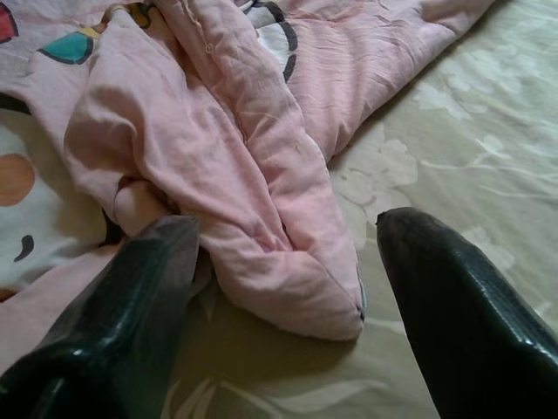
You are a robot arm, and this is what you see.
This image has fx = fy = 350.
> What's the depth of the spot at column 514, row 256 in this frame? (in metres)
About 0.238 metres
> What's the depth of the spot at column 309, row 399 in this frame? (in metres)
About 0.208 metres
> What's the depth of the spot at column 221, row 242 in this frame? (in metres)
About 0.185 metres
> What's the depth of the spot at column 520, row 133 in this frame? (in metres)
About 0.289 metres
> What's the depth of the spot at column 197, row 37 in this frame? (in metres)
About 0.253 metres
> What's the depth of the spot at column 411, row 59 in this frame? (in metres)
About 0.307 metres
